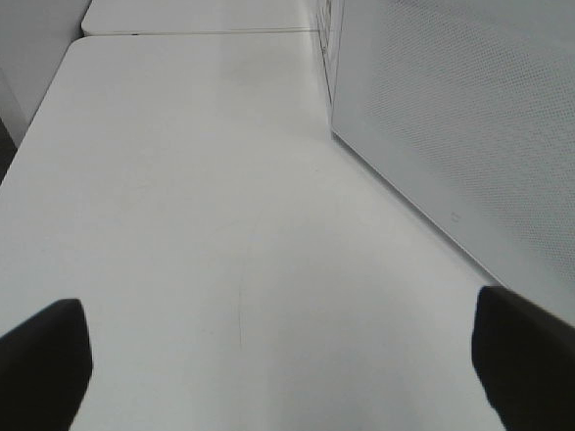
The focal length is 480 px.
(1) What's the distance to the point at (x=465, y=245) from the camera position?
A: 834 millimeters
B: 1635 millimeters
C: 425 millimeters
Solution: C
(2) i need the depth for the point at (x=96, y=386)
A: 355 millimeters
B: 180 millimeters
Solution: A
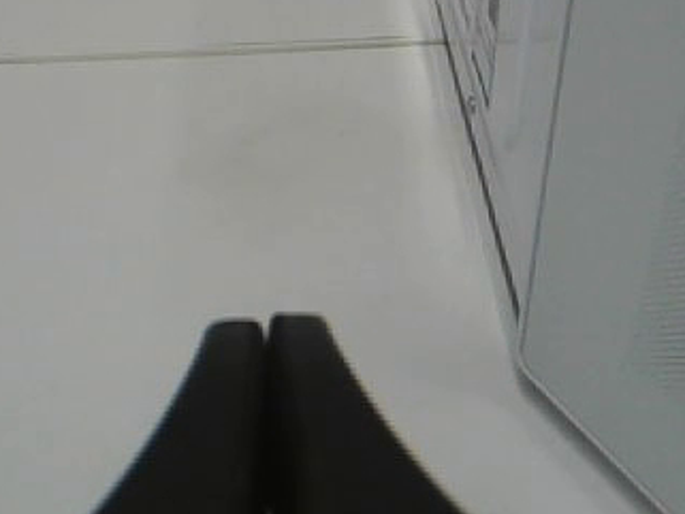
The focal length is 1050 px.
(3) What's the distance to the point at (x=101, y=442) from the camera position?
A: 679 millimeters
B: 385 millimeters
Solution: B
(4) i need the depth for the point at (x=333, y=135)
A: 520 millimeters
B: 1009 millimeters
C: 268 millimeters
Solution: A
